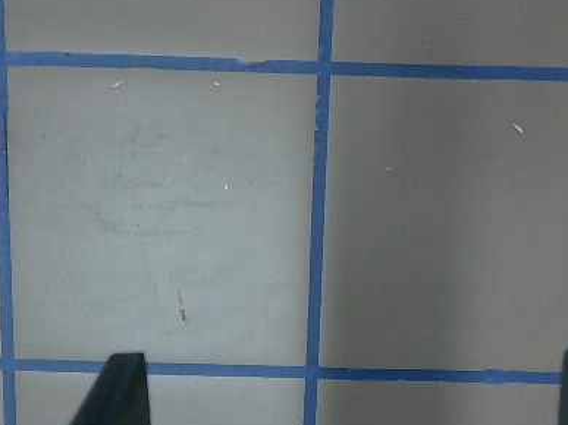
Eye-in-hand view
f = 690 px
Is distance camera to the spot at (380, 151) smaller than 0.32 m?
no
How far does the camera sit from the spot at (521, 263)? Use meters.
That's 0.529 m.
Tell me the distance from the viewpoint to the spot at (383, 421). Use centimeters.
Depth: 55.4 cm.
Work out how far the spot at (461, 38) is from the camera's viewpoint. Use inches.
The spot at (461, 38) sits about 19.7 in away.
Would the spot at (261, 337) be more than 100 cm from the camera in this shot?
no
